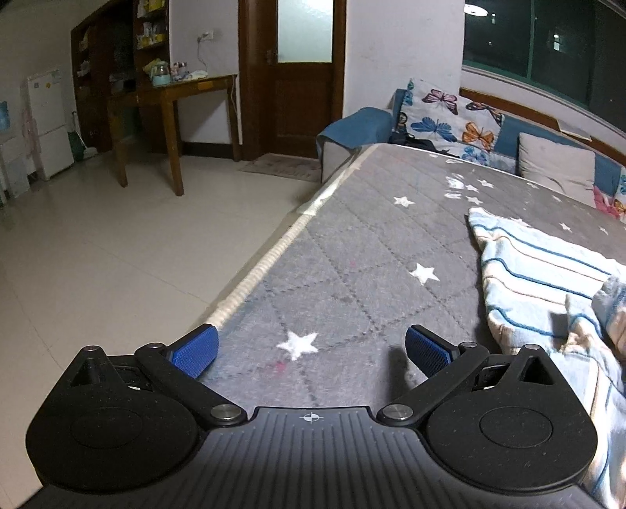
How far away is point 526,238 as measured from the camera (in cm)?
23.0

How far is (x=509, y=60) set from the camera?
1.635 m

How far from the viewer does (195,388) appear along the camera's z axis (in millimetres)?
70

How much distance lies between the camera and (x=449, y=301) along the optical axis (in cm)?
19.3

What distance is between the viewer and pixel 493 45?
5.308 ft

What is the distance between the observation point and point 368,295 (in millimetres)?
199

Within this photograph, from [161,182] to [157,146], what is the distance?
2.820ft

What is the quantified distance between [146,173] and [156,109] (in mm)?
736

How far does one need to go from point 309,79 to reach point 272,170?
804 mm

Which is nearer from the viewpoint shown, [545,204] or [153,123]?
[545,204]

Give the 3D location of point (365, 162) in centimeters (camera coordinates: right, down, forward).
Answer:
(8.1, -14.6, 42.7)

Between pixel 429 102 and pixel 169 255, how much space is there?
164.6 centimetres

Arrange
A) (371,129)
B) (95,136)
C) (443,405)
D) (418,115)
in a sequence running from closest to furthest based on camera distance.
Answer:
(443,405)
(371,129)
(418,115)
(95,136)

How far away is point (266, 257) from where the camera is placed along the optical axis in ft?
0.751

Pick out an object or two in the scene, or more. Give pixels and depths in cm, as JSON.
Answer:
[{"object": "garment", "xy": [548, 274], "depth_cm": 19.9}, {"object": "bench", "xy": [352, 254], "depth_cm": 23.6}]

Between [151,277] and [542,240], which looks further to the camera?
[151,277]

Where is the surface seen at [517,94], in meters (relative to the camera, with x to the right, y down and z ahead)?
(1.659, -1.315, 1.653)

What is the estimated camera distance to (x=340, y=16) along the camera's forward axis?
1471 mm
